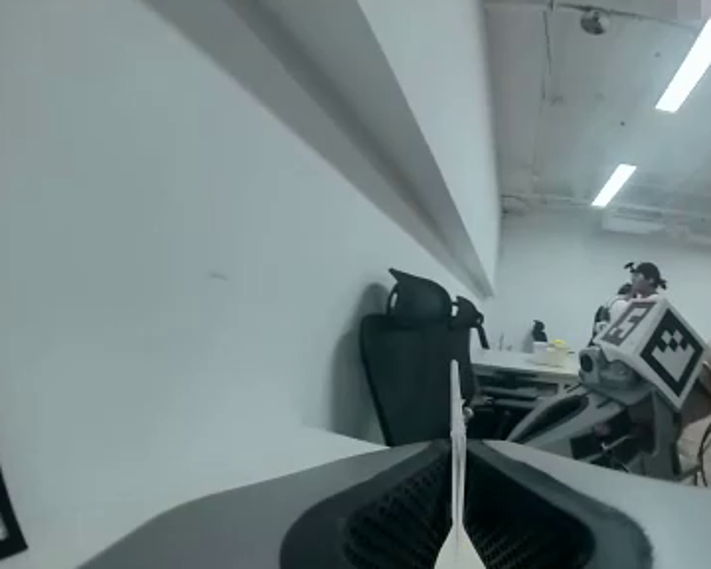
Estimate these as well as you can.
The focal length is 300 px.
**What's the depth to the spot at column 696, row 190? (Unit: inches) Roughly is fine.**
Depth: 88 inches.

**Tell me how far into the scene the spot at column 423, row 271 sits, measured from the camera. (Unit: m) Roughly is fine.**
Maybe 1.40 metres.

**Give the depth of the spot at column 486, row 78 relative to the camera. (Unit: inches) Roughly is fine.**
Its depth is about 73 inches.

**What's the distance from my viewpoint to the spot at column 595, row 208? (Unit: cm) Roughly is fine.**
The depth is 348 centimetres.

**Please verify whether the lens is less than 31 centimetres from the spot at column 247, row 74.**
Nope.

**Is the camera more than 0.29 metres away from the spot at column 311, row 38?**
Yep.

